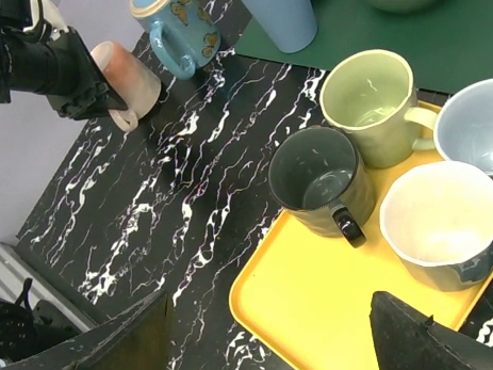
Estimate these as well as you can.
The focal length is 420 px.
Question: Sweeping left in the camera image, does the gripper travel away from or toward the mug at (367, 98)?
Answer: Away from

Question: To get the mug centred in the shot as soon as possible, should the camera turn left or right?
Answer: Right

